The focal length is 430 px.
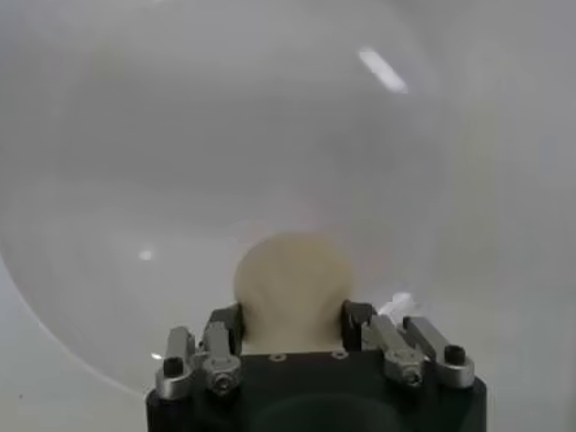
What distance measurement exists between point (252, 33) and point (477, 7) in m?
0.19

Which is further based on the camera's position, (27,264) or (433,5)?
(433,5)

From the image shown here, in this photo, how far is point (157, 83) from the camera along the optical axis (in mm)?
289

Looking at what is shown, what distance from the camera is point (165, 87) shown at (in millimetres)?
290

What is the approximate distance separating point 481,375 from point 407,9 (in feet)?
1.02

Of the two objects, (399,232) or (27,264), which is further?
(399,232)

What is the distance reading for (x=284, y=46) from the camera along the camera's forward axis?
302mm

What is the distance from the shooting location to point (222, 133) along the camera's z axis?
0.995 feet

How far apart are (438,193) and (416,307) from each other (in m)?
0.09

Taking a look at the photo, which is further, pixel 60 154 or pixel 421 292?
pixel 421 292

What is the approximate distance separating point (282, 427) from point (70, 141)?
9.30 inches

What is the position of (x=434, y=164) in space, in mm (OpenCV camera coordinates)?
(116, -40, 342)

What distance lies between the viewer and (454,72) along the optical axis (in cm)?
35.1

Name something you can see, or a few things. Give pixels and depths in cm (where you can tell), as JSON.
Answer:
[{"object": "white plate", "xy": [113, 164], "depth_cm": 28.7}, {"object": "cream baozi", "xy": [291, 280]}]

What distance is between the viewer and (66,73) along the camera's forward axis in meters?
0.27

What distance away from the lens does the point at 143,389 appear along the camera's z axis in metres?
0.29

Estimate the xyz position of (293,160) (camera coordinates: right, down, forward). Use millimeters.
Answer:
(4, -40, 315)

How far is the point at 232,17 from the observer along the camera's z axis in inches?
11.49
